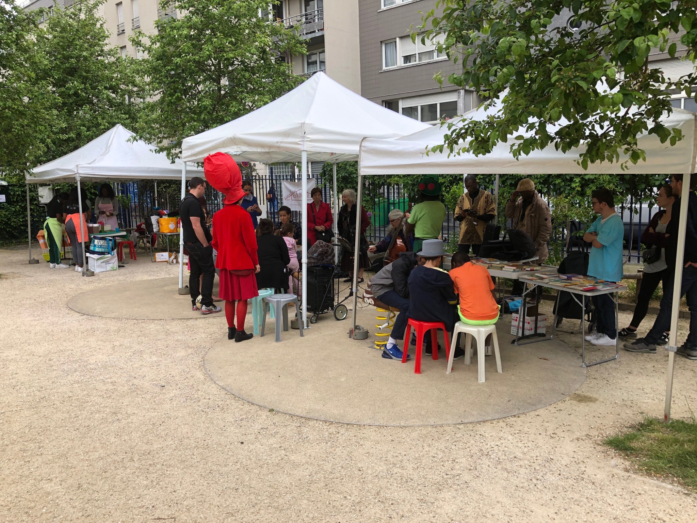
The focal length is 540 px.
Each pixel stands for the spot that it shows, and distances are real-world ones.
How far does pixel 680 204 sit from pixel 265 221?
4495mm

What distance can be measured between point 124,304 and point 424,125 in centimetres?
554

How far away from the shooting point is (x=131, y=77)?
19.5m

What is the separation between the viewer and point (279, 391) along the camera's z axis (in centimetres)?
490

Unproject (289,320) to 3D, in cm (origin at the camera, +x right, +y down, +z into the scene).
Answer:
(-81, 81, 744)

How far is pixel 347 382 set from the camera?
5.05m

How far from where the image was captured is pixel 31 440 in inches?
161

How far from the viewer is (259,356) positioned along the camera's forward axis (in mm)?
5855

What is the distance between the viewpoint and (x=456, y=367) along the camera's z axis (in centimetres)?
539

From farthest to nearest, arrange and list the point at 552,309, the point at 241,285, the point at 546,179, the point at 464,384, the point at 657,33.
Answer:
the point at 546,179
the point at 552,309
the point at 241,285
the point at 464,384
the point at 657,33

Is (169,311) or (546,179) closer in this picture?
(169,311)

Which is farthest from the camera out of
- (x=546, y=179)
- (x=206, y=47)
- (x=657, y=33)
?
(x=206, y=47)

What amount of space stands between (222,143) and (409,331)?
12.6 ft

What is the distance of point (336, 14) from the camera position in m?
25.2

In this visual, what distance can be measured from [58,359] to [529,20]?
5738 millimetres

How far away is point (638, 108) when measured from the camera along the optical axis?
11.3 ft

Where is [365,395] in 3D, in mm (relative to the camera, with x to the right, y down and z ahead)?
(150, 1168, 4738)

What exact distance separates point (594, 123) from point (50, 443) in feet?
15.0

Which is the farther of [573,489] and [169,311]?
[169,311]

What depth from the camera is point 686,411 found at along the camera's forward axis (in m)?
4.30

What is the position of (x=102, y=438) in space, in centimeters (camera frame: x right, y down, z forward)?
(-184, 133, 408)

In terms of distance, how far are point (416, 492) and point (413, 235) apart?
257 inches
